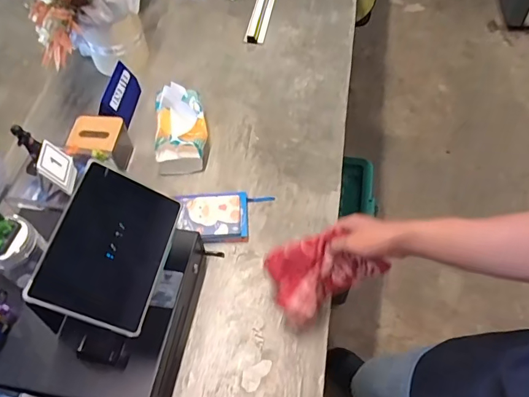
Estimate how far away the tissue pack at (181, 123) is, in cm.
98.3
